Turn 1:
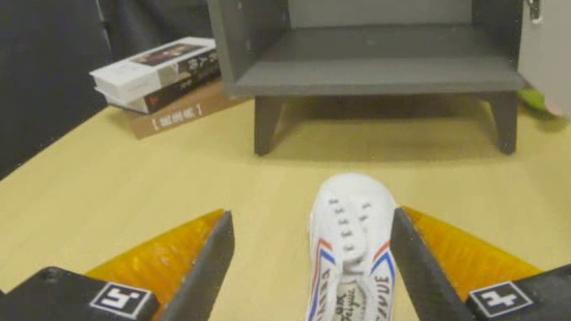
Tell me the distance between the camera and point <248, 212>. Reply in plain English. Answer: Point <248, 212> is at a depth of 36.1 cm.
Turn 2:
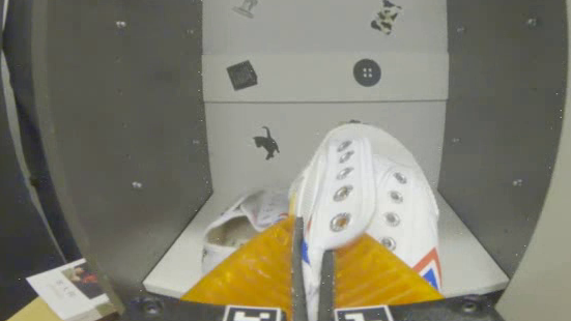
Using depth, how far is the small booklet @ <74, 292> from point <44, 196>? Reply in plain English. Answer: The distance separating the small booklet @ <74, 292> and point <44, 196> is roughly 50.6 cm.
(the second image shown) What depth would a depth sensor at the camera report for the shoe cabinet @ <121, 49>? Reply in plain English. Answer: By my estimate, the shoe cabinet @ <121, 49> is 26.1 cm from the camera.
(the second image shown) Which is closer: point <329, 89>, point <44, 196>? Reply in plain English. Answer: Depth-wise, of point <329, 89> and point <44, 196>, the nearer is point <329, 89>.
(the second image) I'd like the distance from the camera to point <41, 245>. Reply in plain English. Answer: In camera coordinates, point <41, 245> has a depth of 85.1 cm.
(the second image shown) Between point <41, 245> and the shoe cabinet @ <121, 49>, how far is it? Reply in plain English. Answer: The straight-line distance between the shoe cabinet @ <121, 49> and point <41, 245> is 97.8 cm.
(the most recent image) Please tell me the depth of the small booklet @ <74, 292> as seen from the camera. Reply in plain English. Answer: The range from the camera to the small booklet @ <74, 292> is 49.7 cm.
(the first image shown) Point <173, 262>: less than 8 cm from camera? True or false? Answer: false
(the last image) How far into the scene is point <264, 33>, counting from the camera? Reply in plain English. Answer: The range from the camera to point <264, 33> is 43.1 cm.
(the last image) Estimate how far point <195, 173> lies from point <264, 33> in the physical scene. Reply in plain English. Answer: Measured in 3D, the distance from point <264, 33> to point <195, 173> is 23.9 cm.
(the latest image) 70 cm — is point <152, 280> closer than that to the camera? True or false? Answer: true
